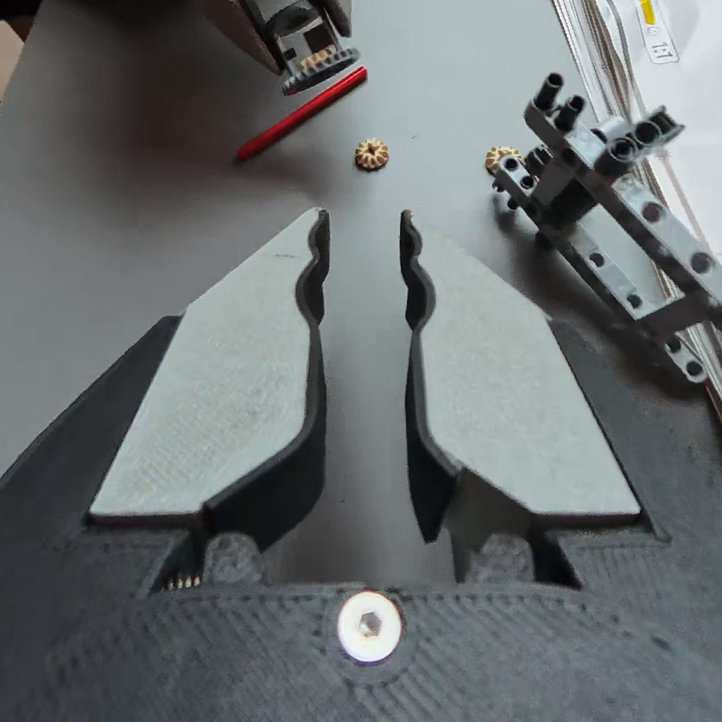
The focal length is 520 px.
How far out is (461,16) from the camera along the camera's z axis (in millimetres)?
201

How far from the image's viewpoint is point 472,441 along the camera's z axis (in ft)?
0.248

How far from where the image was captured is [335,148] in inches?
7.52

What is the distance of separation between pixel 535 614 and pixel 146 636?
0.037 m

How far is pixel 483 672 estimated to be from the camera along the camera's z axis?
53mm

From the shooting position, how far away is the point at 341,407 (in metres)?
0.167

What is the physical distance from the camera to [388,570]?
15.5 centimetres

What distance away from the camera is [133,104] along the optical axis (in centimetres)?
20.8

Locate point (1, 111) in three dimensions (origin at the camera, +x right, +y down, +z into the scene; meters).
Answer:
(-0.158, -0.112, 0.215)

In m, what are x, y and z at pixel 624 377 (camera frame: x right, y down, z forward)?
(0.079, 0.002, 0.159)

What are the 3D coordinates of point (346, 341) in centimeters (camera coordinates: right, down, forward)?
(-0.4, -0.9, 17.2)

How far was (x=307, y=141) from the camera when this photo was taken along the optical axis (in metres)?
0.193

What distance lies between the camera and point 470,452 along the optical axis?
0.074 meters

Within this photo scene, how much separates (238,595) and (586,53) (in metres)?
0.221
